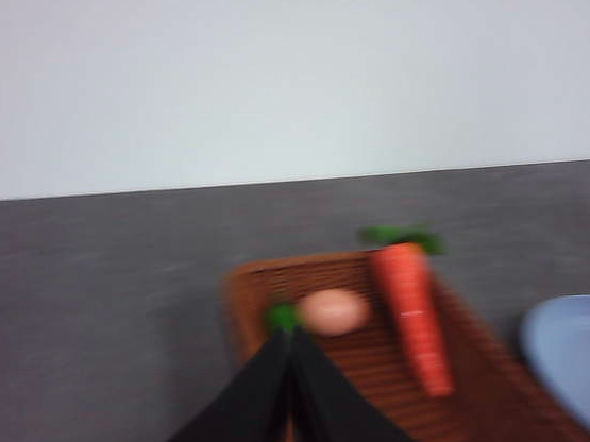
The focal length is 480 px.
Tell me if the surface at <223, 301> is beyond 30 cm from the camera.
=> yes
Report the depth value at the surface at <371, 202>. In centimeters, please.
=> 73.3
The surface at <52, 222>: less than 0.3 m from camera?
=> no
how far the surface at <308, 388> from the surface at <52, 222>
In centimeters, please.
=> 62.8
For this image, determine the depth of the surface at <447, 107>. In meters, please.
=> 0.796
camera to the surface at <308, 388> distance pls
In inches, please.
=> 3.5
